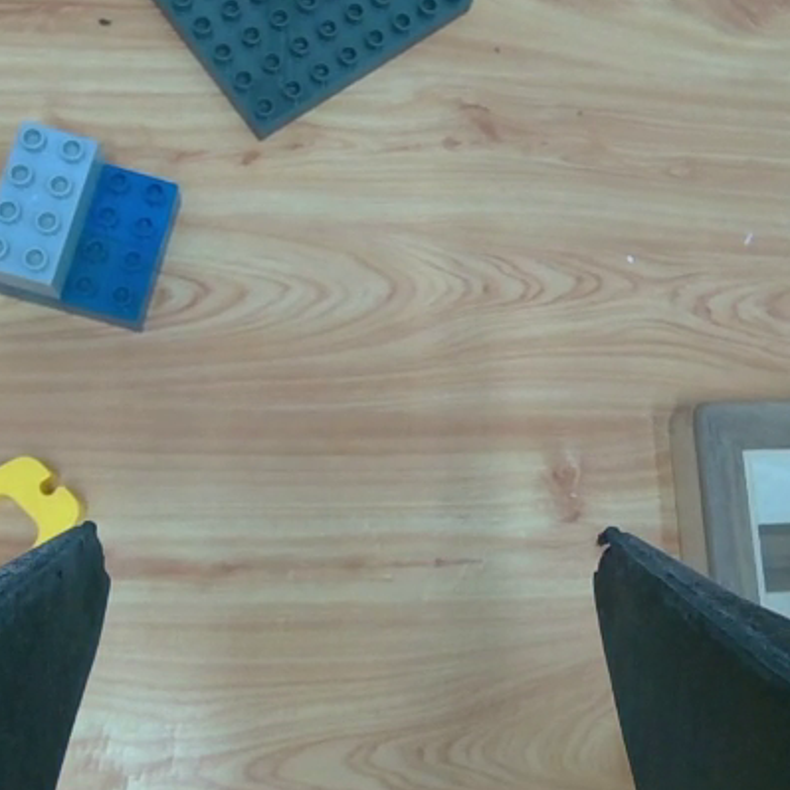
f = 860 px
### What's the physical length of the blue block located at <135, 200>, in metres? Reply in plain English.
The actual length of the blue block located at <135, 200> is close to 0.065 m.

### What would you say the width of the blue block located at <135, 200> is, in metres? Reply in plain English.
The blue block located at <135, 200> is approximately 0.034 m in width.

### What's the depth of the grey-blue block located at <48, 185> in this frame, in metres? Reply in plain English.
The estimated depth of the grey-blue block located at <48, 185> from the camera is 0.340 m.

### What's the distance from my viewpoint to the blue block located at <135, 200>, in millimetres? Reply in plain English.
The distance from the camera to the blue block located at <135, 200> is 366 mm.

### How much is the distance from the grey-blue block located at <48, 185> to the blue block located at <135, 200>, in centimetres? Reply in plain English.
The distance separating the grey-blue block located at <48, 185> and the blue block located at <135, 200> is roughly 3.8 cm.

